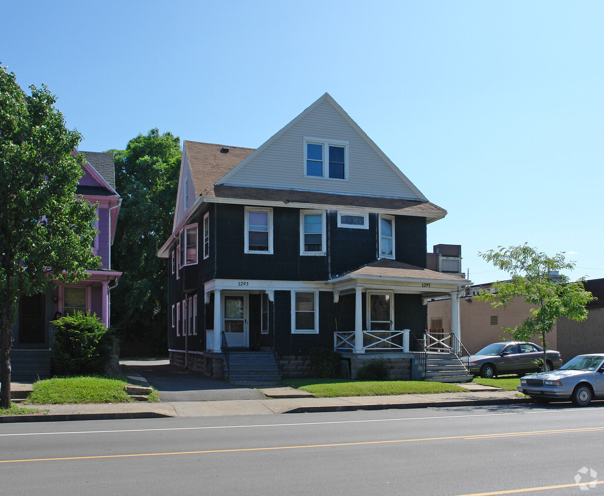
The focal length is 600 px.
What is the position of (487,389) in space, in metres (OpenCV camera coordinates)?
(6.05, 4.61, 19.50)

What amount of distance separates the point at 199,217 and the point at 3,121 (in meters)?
11.9

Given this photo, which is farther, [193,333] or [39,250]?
[193,333]

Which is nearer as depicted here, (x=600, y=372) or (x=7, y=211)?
(x=7, y=211)

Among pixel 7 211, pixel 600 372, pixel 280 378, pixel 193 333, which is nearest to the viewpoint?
pixel 7 211

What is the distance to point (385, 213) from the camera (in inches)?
961

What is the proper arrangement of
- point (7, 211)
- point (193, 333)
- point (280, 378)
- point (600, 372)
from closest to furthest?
point (7, 211) < point (600, 372) < point (280, 378) < point (193, 333)

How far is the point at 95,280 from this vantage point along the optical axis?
72.8 ft

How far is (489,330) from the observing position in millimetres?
34438

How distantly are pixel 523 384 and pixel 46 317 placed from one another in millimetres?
16496

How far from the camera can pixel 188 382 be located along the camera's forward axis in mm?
20266

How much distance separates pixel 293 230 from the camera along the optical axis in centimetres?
2322

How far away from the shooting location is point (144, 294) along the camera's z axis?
39.4 metres

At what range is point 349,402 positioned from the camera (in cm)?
1616

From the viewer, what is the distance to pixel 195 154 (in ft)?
85.3

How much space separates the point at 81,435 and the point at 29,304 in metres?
12.8

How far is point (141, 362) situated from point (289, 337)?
49.6 ft

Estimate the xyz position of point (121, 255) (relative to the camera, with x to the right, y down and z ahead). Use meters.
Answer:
(-13.18, 0.54, 43.75)

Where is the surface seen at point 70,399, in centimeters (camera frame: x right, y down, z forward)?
(-595, 389, 1538)

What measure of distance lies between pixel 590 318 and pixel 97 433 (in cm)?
2601

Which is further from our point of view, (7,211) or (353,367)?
(353,367)

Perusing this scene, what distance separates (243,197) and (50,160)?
895 cm

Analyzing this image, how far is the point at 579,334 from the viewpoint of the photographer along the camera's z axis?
99.4ft
